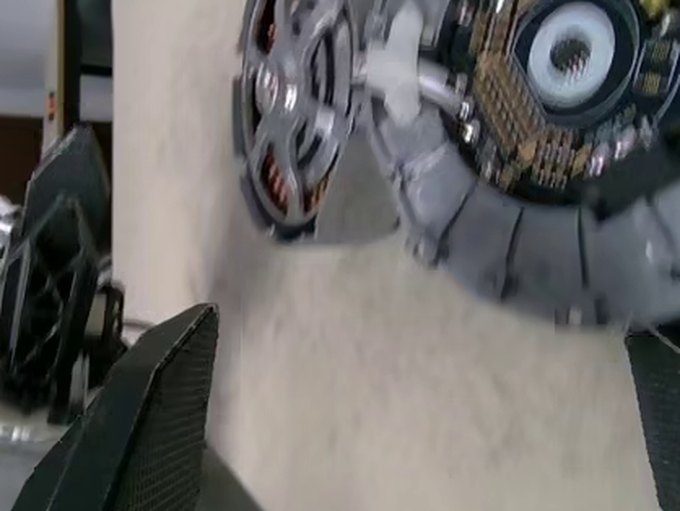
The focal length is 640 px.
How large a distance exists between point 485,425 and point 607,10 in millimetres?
79

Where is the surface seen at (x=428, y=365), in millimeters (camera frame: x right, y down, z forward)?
(20, 24, 142)

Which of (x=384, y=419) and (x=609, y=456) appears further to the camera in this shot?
(x=384, y=419)

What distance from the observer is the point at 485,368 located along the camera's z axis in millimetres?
125

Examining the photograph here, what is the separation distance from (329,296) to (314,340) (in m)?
0.02

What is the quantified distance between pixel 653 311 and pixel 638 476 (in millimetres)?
28

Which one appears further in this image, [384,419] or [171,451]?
[384,419]

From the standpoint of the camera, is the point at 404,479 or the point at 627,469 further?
the point at 404,479

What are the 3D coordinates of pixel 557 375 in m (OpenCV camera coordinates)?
(0.036, 0.020, 0.108)

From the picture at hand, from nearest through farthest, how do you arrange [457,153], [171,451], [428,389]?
[171,451]
[457,153]
[428,389]

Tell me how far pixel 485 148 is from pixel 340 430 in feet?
0.34

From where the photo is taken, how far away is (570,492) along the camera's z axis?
0.11 meters

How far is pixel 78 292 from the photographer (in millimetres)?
220

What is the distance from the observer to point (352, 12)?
0.12 meters

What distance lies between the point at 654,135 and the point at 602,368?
3.8 centimetres

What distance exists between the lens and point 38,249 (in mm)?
216

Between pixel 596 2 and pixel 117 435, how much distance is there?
83 millimetres

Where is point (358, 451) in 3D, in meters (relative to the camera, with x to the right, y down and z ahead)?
(0.005, 0.052, 0.173)

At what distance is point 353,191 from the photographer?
0.467ft

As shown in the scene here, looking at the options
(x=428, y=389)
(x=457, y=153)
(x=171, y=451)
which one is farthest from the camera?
(x=428, y=389)

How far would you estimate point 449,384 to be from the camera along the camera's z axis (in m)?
0.14

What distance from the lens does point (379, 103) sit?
0.391ft

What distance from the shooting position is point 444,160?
0.11 m
